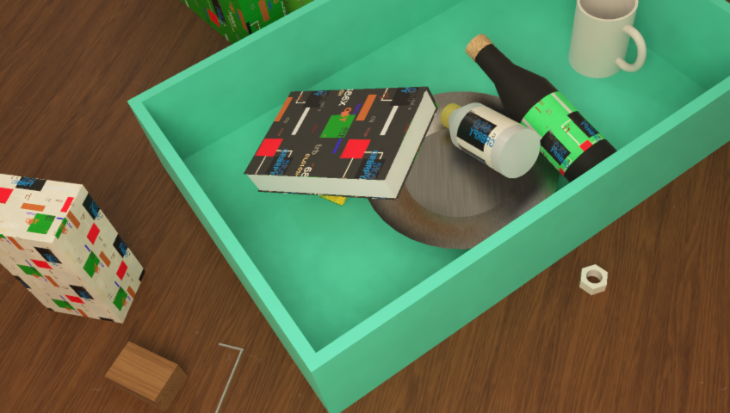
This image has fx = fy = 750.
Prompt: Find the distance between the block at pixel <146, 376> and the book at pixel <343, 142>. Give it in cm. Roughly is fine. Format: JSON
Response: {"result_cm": 31}

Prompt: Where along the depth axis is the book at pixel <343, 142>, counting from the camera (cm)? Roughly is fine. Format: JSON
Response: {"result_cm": 77}

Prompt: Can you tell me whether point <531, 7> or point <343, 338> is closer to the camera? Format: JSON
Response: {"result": "point <343, 338>"}

